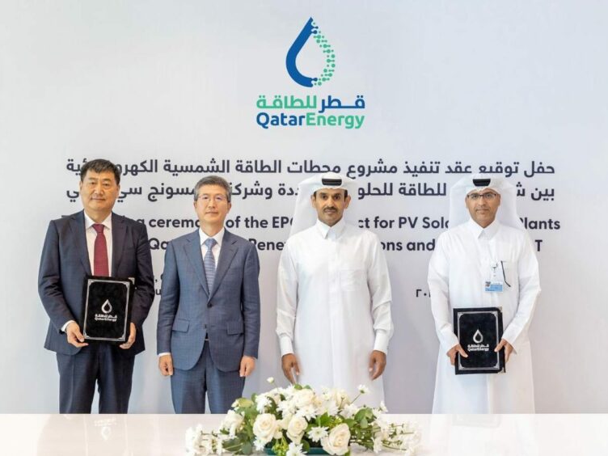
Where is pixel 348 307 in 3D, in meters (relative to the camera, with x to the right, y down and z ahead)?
(0.27, 0.48, 4.65)

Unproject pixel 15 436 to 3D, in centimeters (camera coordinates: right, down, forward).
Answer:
(-89, 64, 240)

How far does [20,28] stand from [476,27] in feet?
10.0

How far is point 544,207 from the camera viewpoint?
5.15 meters

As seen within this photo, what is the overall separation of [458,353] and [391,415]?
186cm

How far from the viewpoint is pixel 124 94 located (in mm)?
5202

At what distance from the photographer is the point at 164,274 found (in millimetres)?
4541

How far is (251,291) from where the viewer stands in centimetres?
450

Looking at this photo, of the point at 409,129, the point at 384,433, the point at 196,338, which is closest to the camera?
the point at 384,433

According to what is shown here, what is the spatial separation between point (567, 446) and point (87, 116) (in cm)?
393

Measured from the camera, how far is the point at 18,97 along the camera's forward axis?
17.0 ft

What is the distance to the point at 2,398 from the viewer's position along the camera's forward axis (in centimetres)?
522

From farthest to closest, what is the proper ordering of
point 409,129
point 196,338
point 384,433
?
point 409,129 > point 196,338 > point 384,433

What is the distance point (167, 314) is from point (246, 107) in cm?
154

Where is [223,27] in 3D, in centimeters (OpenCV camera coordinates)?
(-54, -135, 520)

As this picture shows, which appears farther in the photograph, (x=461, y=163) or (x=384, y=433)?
(x=461, y=163)

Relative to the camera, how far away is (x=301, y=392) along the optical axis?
7.09 ft

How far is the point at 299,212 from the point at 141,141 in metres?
1.19

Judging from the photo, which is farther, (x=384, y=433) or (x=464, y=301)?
(x=464, y=301)

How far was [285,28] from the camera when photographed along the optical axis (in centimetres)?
519

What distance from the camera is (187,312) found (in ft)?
14.6

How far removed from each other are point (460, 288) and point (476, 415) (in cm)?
206
